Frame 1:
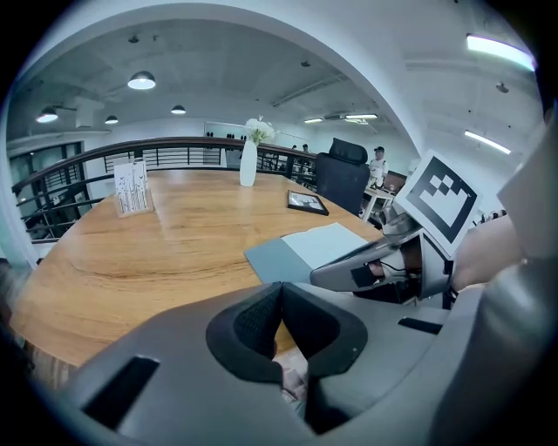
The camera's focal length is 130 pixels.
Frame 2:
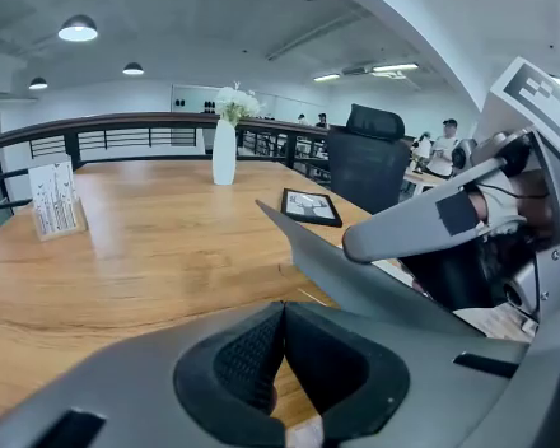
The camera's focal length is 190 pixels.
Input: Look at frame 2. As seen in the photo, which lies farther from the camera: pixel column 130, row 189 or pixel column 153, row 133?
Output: pixel column 153, row 133
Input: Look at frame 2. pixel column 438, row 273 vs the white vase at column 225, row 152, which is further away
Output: white vase at column 225, row 152
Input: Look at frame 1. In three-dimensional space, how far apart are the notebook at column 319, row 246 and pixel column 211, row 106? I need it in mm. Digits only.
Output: 6619
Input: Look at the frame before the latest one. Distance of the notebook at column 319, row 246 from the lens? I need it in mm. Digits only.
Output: 287
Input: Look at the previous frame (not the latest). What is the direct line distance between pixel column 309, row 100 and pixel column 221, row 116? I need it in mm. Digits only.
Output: 3765
